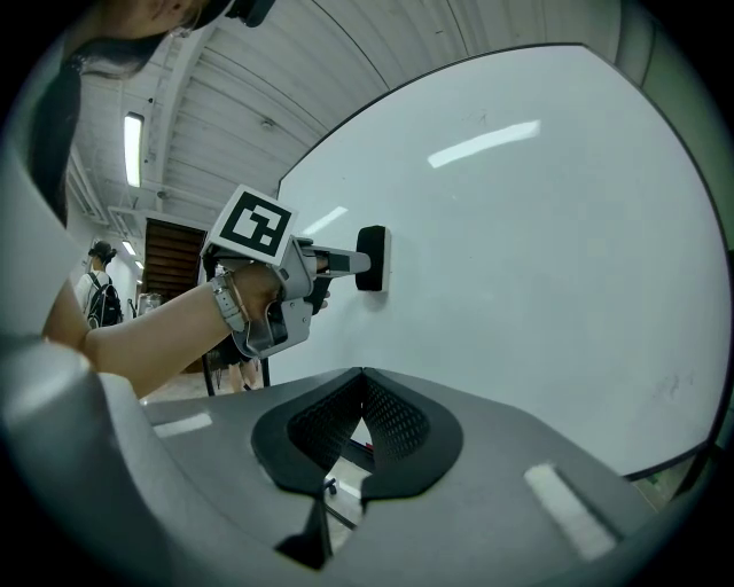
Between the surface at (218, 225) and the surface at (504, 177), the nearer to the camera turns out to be the surface at (218, 225).
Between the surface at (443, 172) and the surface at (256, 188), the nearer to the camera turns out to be the surface at (443, 172).
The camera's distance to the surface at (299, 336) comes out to 189 mm.
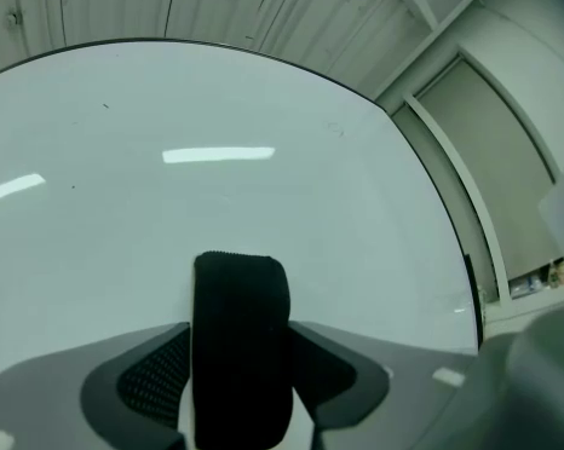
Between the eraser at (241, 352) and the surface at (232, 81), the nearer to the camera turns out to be the eraser at (241, 352).
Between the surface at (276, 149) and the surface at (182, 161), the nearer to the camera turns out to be the surface at (182, 161).
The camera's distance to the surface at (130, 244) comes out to 83 mm.
